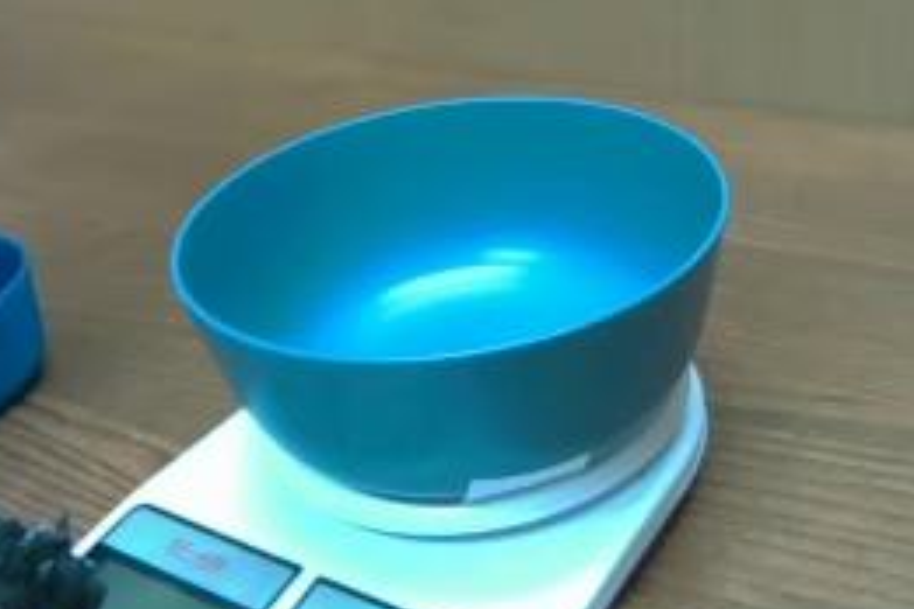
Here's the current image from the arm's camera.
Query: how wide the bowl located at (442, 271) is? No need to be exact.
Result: Roughly 6 inches.
